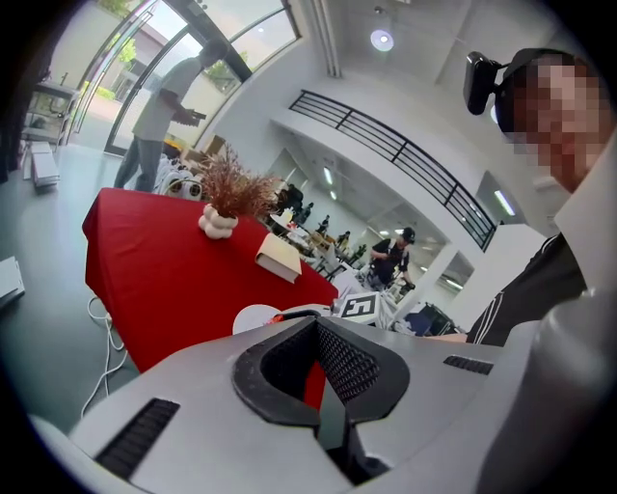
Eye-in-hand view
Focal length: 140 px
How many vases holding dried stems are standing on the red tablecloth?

There is one such vase on the red tablecloth.

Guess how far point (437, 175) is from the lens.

251 cm

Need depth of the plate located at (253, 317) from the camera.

26 cm

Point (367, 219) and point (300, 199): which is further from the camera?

Point (367, 219)

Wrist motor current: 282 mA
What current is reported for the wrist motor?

282 mA

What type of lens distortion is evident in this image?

Fisheye distortion

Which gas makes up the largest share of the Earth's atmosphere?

Nitrogen makes up the largest share of the Earth's atmosphere.

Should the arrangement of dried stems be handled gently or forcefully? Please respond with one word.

Gently

